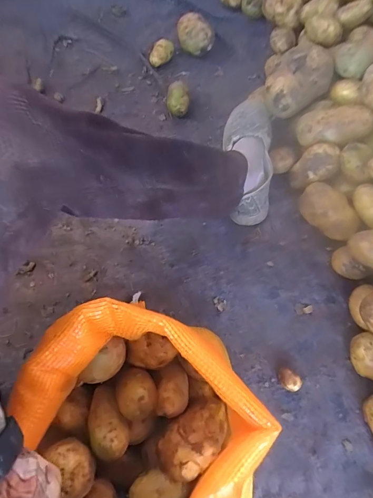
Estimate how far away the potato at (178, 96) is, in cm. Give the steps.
Edge pixels: (178, 80), (178, 117)
True size ~ 7.8 cm
Size in pixels = 117 - 80 = 37 px
Focal length ~ 320 px
Depth = focal length * true size / size in pixels = 320 * 7.8 / 37 = 67.5 cm
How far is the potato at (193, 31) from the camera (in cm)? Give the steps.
Edge pixels: (195, 12), (195, 55)
True size ~ 10.1 cm
Size in pixels = 55 - 12 = 43 px
Depth = focal length * true size / size in pixels = 320 * 10.1 / 43 = 75.2 cm
